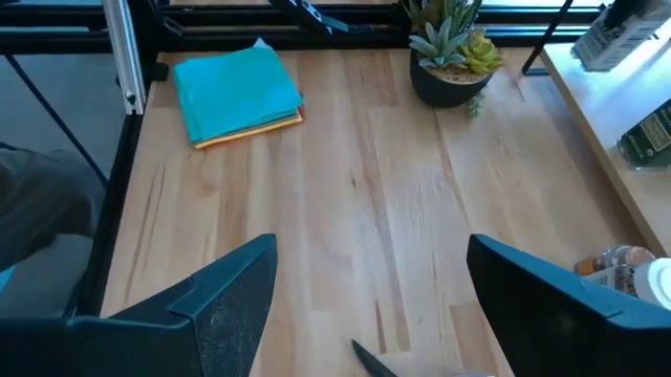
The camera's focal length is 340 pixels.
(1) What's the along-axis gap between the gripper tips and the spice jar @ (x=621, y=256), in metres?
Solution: 0.163m
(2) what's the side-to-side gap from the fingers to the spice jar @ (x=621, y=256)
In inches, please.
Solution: 9.3in to the right
